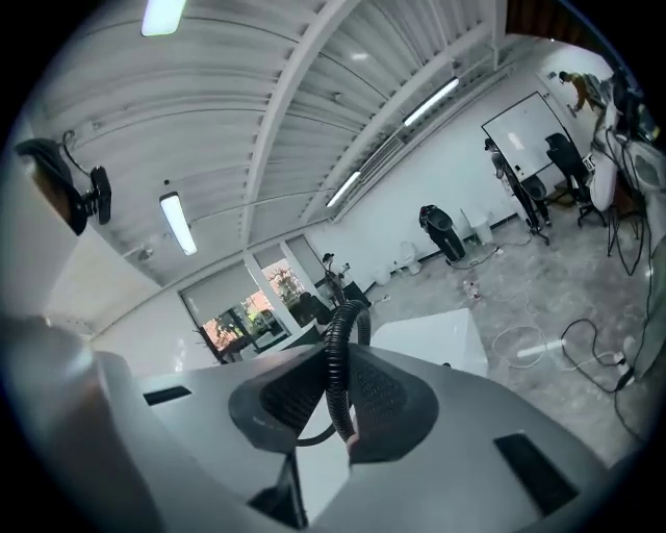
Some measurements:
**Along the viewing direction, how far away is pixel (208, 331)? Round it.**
Maybe 246 centimeters.

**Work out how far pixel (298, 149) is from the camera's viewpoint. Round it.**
Estimated at 183 centimeters.

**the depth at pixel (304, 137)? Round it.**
Maybe 169 centimeters.

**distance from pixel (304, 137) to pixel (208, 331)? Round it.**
It's about 370 centimeters.

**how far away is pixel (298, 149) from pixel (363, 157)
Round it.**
About 172 centimeters apart.

